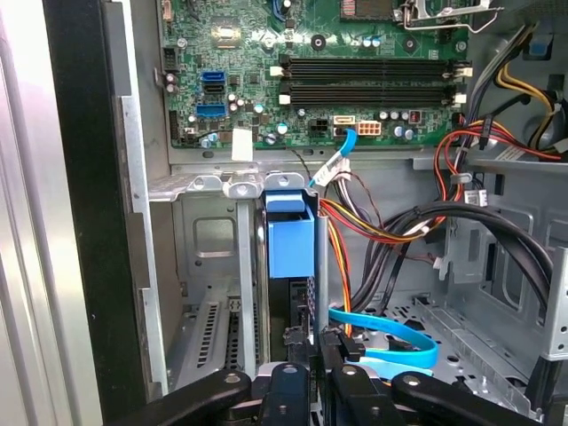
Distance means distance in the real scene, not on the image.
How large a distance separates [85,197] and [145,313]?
5.5 cm

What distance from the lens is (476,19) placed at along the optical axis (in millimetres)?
273

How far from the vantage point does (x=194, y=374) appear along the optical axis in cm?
21.3

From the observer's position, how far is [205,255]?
32.0 cm

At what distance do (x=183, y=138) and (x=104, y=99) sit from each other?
0.155 meters

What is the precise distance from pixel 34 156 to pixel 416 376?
329 millimetres

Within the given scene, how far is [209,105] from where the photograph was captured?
0.277 meters

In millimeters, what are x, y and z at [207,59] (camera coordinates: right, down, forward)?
(-60, -124, 275)

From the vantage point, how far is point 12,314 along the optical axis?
0.317m

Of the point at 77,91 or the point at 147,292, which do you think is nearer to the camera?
the point at 77,91

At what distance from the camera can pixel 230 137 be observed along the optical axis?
0.284 m

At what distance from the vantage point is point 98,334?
143 millimetres

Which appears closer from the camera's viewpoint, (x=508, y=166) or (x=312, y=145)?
(x=508, y=166)

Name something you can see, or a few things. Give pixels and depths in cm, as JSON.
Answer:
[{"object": "green motherboard", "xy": [266, 53], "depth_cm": 27.9}, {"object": "disk", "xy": [291, 244], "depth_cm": 16.2}]

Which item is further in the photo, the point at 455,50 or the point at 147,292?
the point at 455,50

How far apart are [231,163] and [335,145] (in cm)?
9.0

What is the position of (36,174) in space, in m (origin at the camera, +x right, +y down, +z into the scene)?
(-0.211, -0.037, 0.296)

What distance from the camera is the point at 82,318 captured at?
32.5 centimetres
